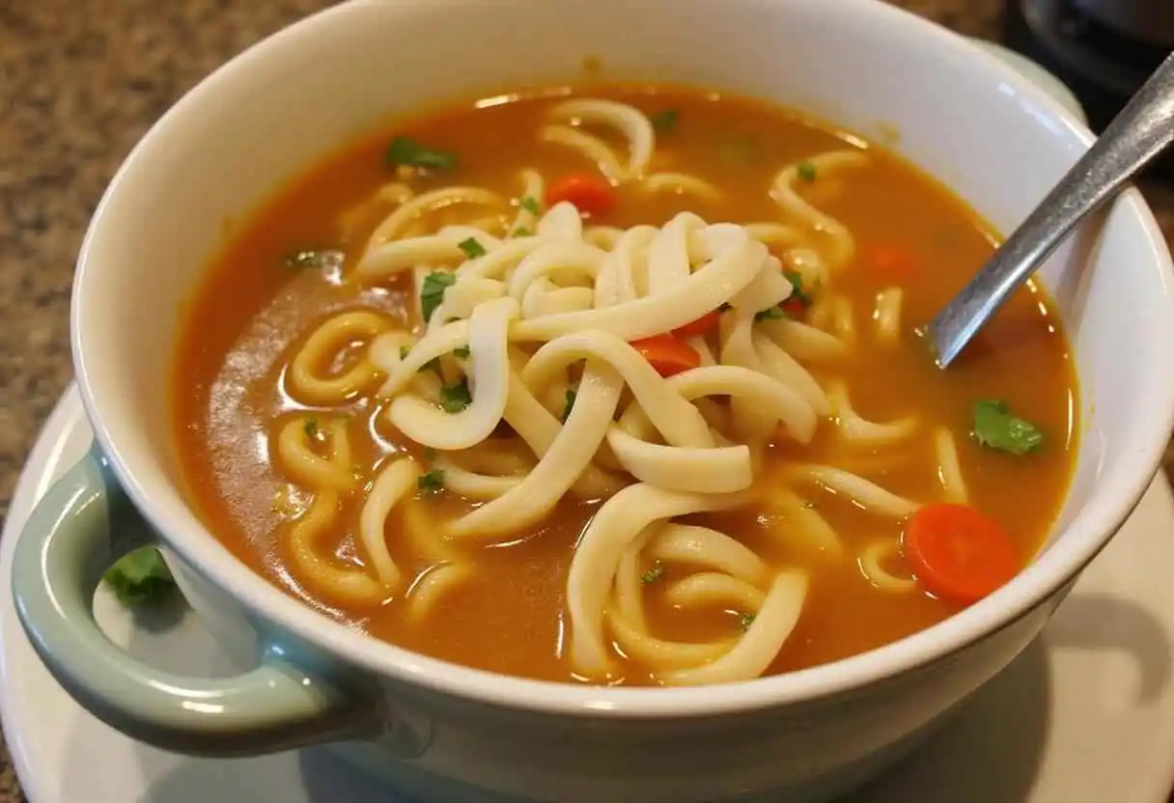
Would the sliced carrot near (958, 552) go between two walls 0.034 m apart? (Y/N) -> Y
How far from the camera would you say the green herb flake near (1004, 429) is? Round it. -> 0.28 m
